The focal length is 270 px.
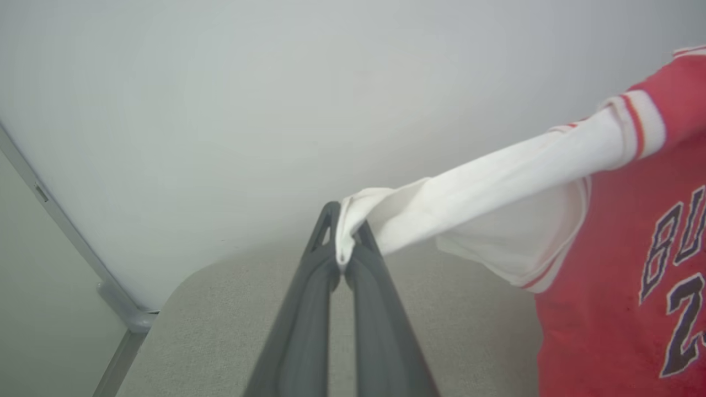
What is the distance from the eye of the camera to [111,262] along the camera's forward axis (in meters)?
0.689

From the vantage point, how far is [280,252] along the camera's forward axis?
0.525 m

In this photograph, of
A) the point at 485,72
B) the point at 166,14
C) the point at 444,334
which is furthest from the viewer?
the point at 485,72

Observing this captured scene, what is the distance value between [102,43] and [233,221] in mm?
416

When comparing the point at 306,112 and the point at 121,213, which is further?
the point at 121,213

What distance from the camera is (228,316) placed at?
39.9 centimetres

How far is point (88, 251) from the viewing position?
0.631 meters

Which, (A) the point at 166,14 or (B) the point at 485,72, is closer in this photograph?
(A) the point at 166,14

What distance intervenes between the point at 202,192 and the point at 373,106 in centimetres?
42.0

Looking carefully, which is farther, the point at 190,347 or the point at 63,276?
the point at 63,276

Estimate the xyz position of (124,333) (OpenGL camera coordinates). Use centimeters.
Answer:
(-63.2, -40.2, -71.5)

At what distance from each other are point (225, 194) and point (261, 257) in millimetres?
185

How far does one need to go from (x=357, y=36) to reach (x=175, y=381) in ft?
1.894

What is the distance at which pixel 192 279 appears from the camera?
0.494 m

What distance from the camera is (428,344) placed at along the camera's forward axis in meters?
0.325

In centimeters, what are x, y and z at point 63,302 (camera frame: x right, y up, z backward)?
(-63.8, -25.0, -55.4)

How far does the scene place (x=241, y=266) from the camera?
501mm

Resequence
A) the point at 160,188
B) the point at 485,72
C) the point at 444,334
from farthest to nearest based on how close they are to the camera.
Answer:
the point at 160,188 → the point at 485,72 → the point at 444,334

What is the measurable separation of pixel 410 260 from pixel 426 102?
304mm

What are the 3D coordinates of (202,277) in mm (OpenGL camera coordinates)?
(-276, -163, -493)

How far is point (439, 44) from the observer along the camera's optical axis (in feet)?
1.566

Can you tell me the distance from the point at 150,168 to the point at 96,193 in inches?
6.34

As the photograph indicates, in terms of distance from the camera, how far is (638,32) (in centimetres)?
47.8
